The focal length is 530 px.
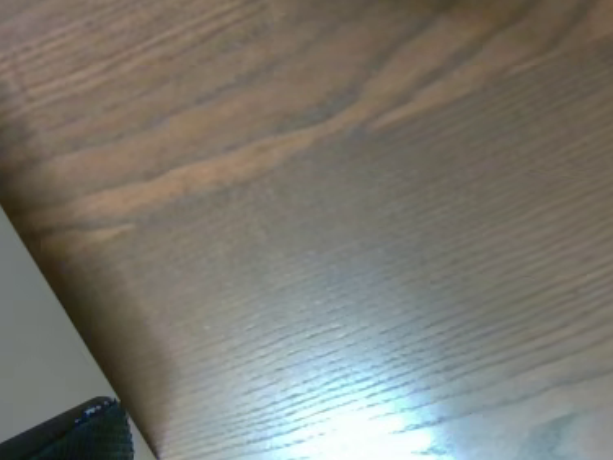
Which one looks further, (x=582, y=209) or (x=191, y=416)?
(x=191, y=416)

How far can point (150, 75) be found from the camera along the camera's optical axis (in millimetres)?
299

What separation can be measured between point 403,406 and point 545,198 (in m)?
0.137

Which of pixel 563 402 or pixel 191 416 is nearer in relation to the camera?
pixel 563 402

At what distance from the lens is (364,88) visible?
0.909 ft

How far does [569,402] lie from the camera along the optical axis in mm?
268

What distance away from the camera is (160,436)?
1.035ft

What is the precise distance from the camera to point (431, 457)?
0.285m

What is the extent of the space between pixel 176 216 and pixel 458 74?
169mm

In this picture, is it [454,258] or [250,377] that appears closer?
[454,258]

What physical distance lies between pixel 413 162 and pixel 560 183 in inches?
3.02

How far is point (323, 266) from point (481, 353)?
0.321 ft

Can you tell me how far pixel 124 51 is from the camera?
301 millimetres

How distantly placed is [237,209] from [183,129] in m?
0.052

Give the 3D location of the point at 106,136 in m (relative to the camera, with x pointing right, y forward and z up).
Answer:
(-0.108, 0.307, 0.051)

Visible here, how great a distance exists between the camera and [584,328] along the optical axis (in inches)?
10.36

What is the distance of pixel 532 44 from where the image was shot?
10.18 inches

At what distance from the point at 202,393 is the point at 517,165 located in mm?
215

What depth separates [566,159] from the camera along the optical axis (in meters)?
0.259

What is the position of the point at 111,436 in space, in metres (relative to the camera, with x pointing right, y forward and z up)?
(-0.034, 0.096, -0.037)

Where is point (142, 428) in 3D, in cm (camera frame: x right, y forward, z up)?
(-9.4, 31.7, -11.6)
